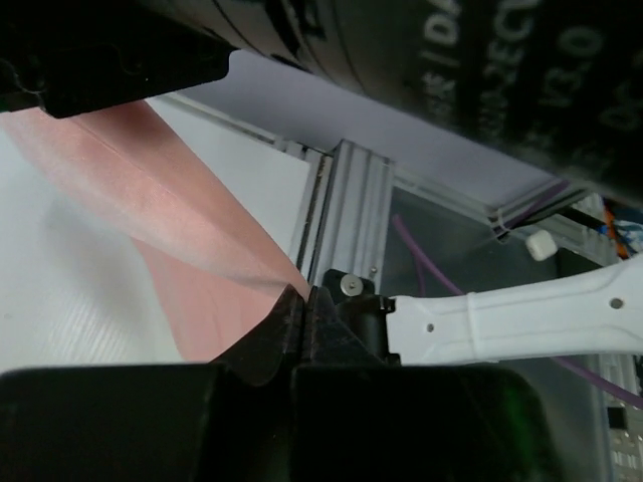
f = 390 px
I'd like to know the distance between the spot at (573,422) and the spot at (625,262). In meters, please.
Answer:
0.449 m.
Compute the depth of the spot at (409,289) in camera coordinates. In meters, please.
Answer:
0.534 m.
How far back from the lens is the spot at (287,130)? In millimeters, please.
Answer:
579 mm.
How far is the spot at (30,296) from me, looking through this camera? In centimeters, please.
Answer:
36.1 cm.
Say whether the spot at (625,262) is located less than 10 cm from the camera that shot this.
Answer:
No.
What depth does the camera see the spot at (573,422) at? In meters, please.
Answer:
0.573 m.
